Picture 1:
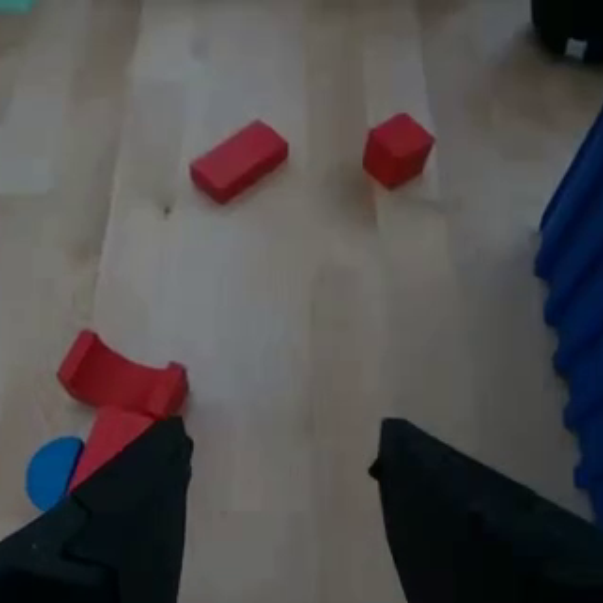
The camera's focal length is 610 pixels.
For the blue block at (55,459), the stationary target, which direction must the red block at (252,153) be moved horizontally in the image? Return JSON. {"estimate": "left"}
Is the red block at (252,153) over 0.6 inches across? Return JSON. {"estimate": true}
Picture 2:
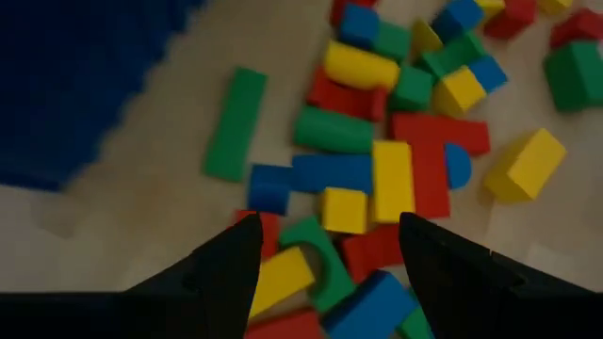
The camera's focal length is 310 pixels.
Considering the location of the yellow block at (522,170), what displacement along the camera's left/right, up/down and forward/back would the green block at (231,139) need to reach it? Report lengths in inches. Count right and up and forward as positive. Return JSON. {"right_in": 9.5, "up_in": -1.0, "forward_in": 0.6}
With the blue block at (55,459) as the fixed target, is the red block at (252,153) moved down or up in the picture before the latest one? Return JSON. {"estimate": "down"}
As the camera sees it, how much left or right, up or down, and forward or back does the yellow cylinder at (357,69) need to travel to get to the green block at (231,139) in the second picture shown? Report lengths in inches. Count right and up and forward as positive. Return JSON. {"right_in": -4.0, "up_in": -2.4, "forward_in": -0.6}
